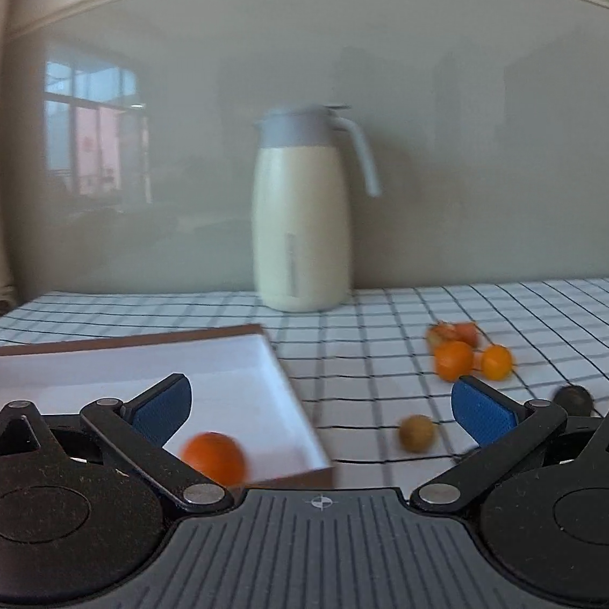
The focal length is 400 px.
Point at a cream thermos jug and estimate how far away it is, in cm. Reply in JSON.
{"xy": [300, 214], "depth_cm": 50.4}
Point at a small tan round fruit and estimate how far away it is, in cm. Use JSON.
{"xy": [416, 432], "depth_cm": 25.5}
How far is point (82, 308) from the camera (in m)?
0.560
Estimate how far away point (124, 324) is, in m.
0.498
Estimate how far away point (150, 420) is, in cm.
10.5
